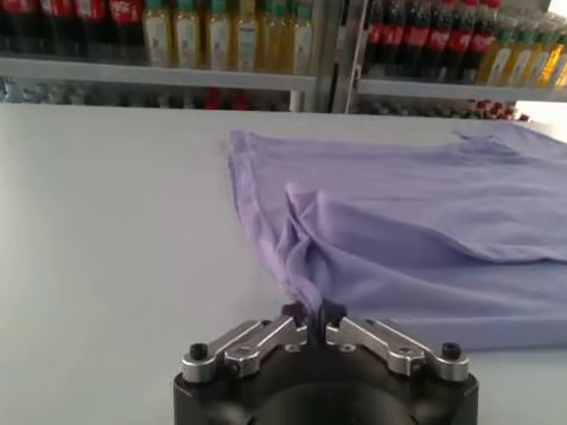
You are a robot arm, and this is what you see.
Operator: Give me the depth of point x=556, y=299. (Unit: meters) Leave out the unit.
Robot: 0.260
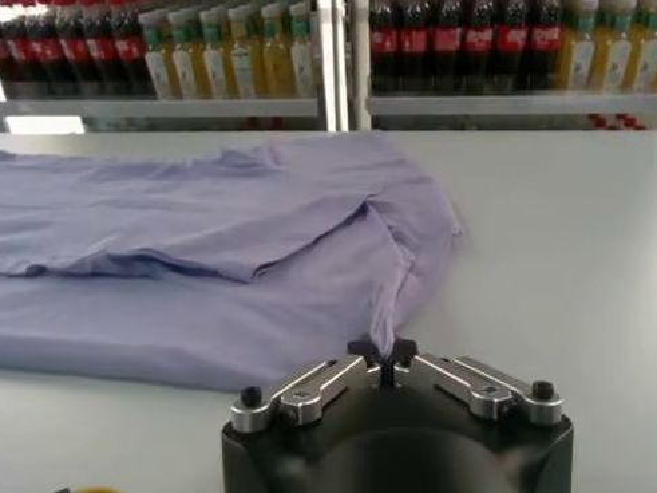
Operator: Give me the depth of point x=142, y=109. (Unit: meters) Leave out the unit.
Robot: 1.120
